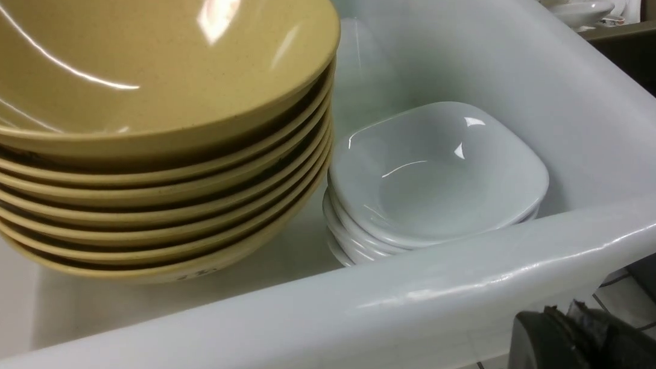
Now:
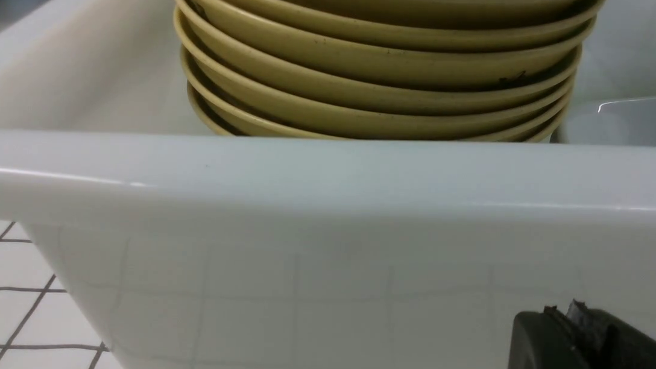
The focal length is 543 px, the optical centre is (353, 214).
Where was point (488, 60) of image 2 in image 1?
[243, 170]
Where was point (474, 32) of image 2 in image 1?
[224, 158]
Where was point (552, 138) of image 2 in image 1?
[326, 175]
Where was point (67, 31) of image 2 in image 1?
out of view
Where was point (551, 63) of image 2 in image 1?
[297, 146]
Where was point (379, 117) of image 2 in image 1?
[170, 231]
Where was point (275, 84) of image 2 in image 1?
[73, 224]
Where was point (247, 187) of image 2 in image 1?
out of view
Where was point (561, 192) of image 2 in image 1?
[283, 330]
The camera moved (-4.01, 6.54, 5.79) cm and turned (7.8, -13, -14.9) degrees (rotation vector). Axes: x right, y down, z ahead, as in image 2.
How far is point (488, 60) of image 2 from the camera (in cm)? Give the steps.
Same point in image 1: (243, 170)
Lens distortion: small
Corrected for the turn = (243, 170) rotated by (-7.8, 13, 14.9) degrees = (372, 233)
Parallax in y = 233 - 60 = 173 px
Pixels from centre = 233 - 214 = 19 px
Depth = (focal length * move down - pixels from centre * move ahead) / parallax = (543 * 6.54 - 19 * 5.79) / 173 = (3551.22 - 110.01) / 173 = 3441.21 / 173 = 19.9 cm
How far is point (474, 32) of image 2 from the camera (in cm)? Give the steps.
Same point in image 1: (224, 158)
Lens distortion: small
Corrected for the turn = (224, 158) rotated by (-7.8, 13, 14.9) degrees = (357, 218)
Parallax in y = 218 - 32 = 186 px
Pixels from centre = 218 - 214 = 4 px
Depth = (focal length * move down - pixels from centre * move ahead) / parallax = (543 * 6.54 - 4 * 5.79) / 186 = (3551.22 - 23.16) / 186 = 3528.06 / 186 = 19.0 cm
